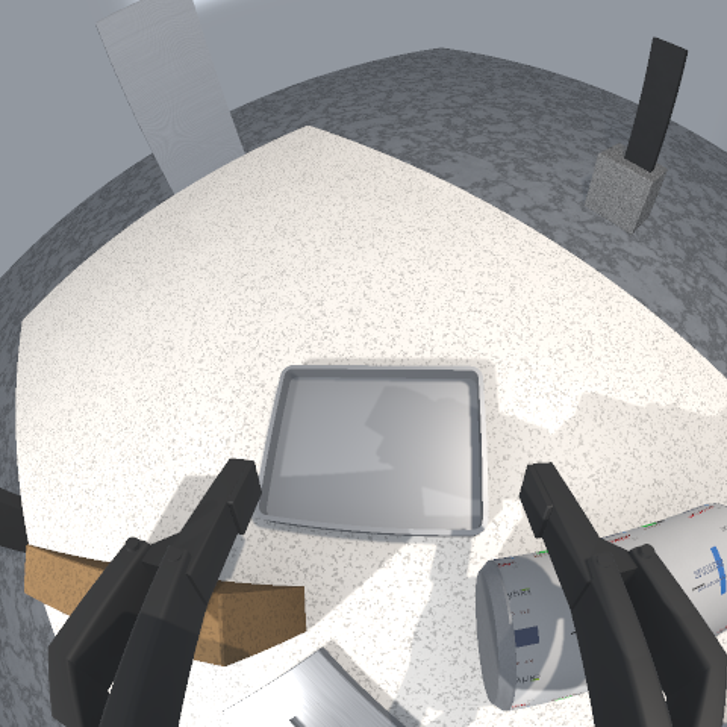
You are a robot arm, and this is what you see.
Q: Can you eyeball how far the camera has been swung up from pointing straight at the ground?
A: 33°.
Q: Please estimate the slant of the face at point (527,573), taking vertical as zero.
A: 37°.
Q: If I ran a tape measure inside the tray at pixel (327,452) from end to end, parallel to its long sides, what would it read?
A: 112 millimetres.
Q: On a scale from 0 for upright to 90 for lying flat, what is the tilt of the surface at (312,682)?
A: 90°.
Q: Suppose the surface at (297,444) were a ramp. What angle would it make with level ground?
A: 0°.
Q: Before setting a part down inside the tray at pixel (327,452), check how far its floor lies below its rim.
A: 10 millimetres.
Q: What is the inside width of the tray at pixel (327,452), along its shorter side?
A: 86 millimetres.
